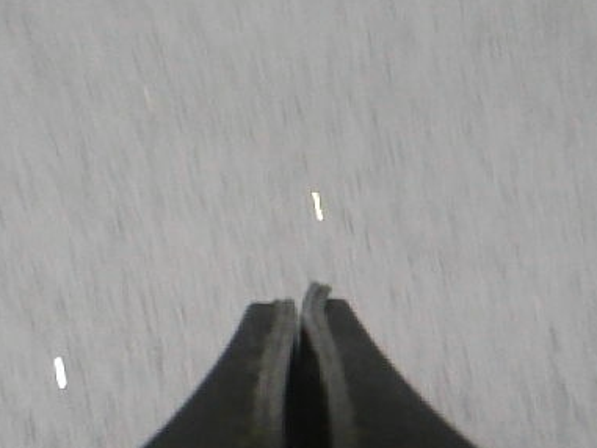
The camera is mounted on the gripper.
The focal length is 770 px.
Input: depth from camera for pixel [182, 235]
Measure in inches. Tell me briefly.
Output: In camera coordinates, pixel [182, 235] has a depth of 12.2 inches.
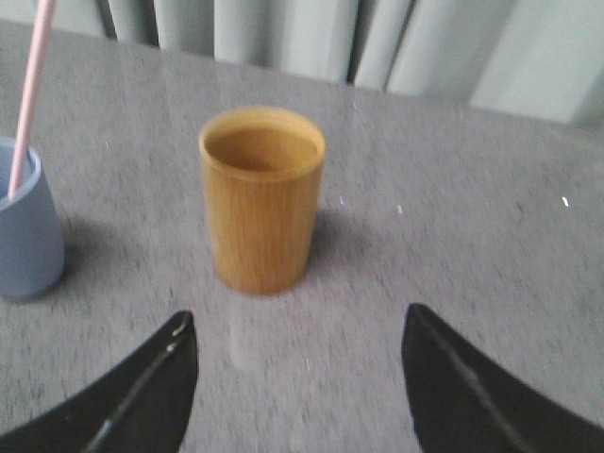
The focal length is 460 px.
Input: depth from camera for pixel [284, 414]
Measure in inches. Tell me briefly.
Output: In camera coordinates, pixel [284, 414] has a depth of 12.0 inches.
